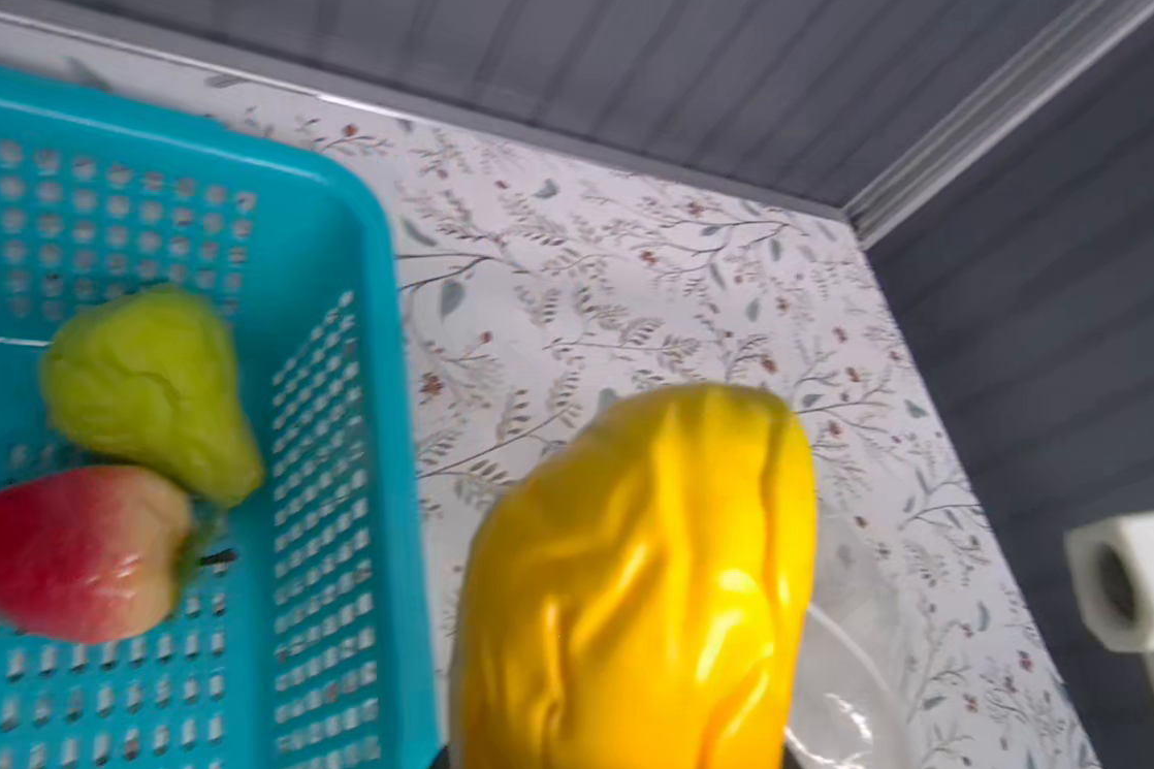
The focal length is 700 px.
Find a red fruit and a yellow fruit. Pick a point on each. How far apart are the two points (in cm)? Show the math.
Red fruit: at (67, 555), depth ≈ 23.2 cm
Yellow fruit: at (639, 573), depth ≈ 7.3 cm
Gap in the image plane ≈ 18.8 cm
Depth gap = 23.2 − 7.3 = 15.9 cm
Straight-line distance = √(gap in the image plane² + depth gap²) = √(18.8² + 15.9²) = 24.6 cm
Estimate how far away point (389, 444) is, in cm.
24.9
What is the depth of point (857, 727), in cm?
44.2
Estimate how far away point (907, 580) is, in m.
0.534
